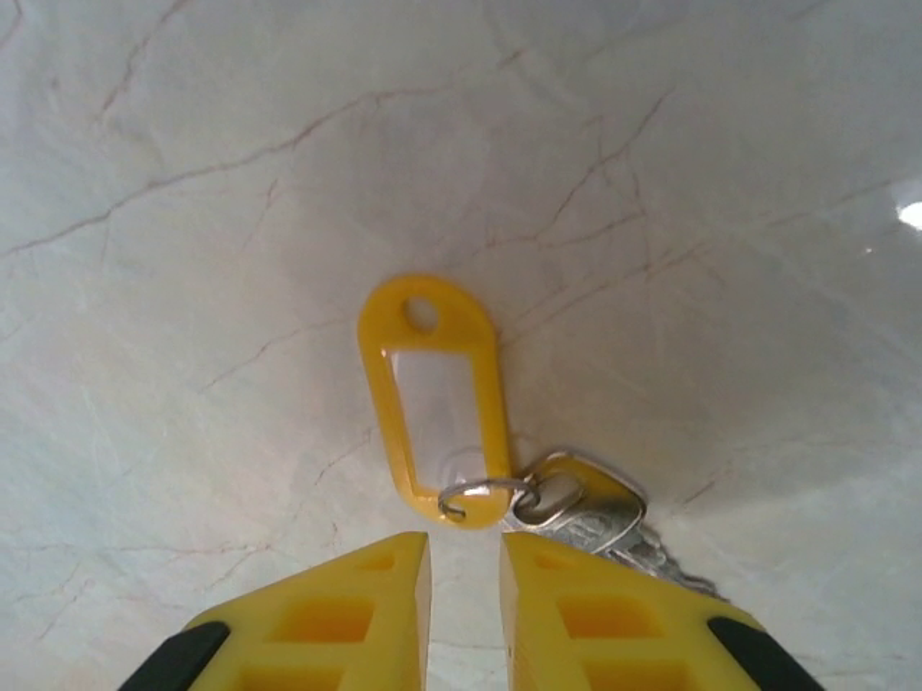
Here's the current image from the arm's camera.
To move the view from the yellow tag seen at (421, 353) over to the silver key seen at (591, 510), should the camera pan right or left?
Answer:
Right
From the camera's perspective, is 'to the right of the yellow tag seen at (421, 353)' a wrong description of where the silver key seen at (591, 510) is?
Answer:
No
